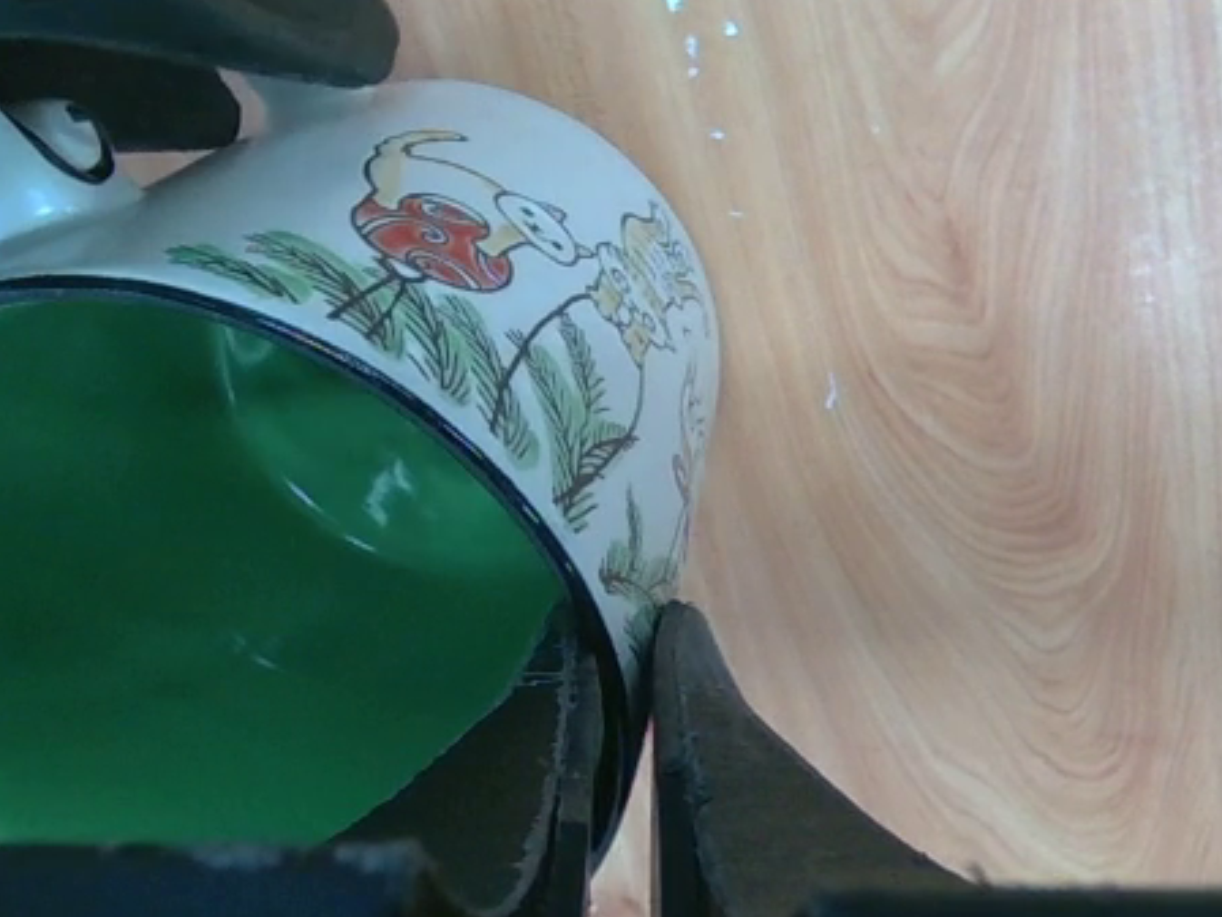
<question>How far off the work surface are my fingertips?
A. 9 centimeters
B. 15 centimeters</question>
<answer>A</answer>
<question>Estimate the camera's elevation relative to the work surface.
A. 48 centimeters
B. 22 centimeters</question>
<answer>B</answer>
